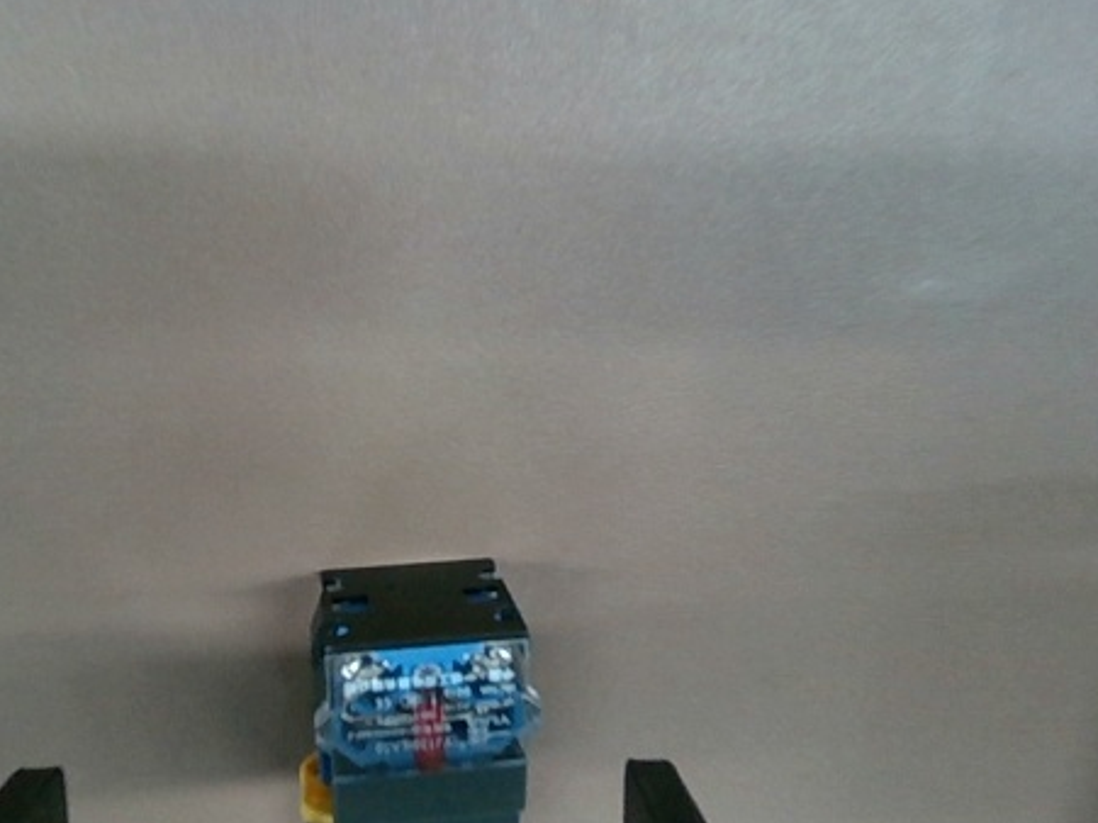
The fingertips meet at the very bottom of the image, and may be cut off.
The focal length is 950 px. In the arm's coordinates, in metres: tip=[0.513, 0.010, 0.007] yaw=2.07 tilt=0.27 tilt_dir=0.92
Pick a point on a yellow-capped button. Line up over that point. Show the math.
Yellow-capped button: pixel (427, 809)
Spot straight below the gripper: (352, 783)
Offset right in the picture ≈ 0.013 m
Offset up in the picture ≈ 0.000 m
Picture right, in the arm's axes = (cos(yaw), sin(yaw)) = (cos(2.07), sin(2.07)) = (-0.479, 0.878)
Picture up, in the arm's axes = (-sin(yaw), cos(yaw)) = (-0.878, -0.479)
Move = offset right * picture right + offset up * picture up = 0.013 * (-0.479, 0.878) + 0.000 * (-0.878, -0.479) = (-0.006, 0.011) m
New position = tip + move = (0.513, 0.010) + (-0.006, 0.011) = (0.507, 0.021) m
Distance to move = sqrt((-0.006)^2 + 0.011^2) = 0.013 m
Lined up to begin with (within 0.02 m)? 0.013 < 0.02, so yes
